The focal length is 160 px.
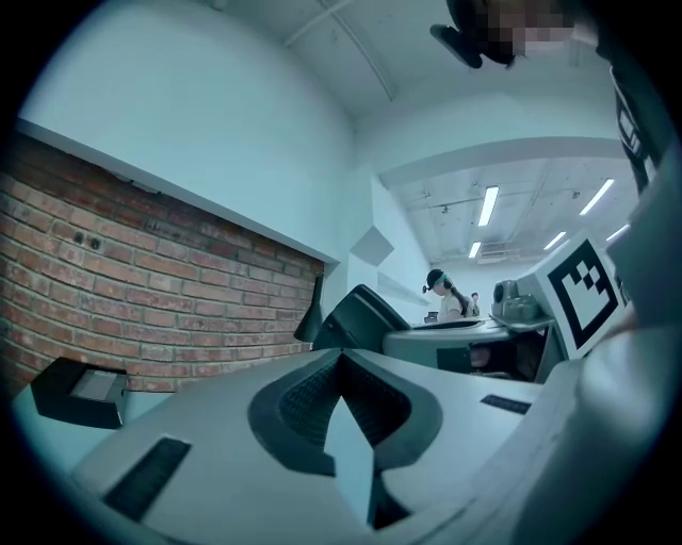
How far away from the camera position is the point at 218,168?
0.41 meters

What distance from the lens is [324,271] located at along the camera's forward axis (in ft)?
3.32

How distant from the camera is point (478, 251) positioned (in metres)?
4.13

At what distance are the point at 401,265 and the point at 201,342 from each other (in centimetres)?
209.8

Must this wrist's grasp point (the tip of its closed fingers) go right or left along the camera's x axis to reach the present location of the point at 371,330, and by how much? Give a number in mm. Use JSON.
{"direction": "right", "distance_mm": 22}

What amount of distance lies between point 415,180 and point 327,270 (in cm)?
98.5

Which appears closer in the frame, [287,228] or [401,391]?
[401,391]

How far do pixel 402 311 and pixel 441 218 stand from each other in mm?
2176

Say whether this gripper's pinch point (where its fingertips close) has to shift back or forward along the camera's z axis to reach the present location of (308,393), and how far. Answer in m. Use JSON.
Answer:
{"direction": "back", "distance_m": 0.042}

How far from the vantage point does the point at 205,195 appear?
382mm

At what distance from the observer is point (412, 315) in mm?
3072

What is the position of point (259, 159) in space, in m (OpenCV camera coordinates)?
(-0.330, -0.457, 0.538)

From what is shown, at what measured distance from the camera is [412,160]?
93.5cm

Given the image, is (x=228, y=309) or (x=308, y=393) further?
(x=228, y=309)

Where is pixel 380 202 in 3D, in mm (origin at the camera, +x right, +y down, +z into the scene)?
(278, -461, 1025)

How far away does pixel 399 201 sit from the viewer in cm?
252.5

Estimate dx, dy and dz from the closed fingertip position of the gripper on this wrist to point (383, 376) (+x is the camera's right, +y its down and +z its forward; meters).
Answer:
(0.013, -0.002, -0.042)

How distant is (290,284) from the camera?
0.80 meters

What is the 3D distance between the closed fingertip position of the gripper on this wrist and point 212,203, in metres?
0.58

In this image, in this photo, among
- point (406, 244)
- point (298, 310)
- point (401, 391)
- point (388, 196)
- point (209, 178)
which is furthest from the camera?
point (406, 244)

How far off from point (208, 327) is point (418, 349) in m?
0.66

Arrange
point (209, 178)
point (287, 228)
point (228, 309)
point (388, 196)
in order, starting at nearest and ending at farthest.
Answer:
point (209, 178), point (228, 309), point (287, 228), point (388, 196)

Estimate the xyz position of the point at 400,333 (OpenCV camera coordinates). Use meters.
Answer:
(0.051, 0.054, 0.126)

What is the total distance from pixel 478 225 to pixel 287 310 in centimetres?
379.1

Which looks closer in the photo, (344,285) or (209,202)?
(209,202)

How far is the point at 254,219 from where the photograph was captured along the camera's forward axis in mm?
527

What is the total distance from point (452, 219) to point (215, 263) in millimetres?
3961
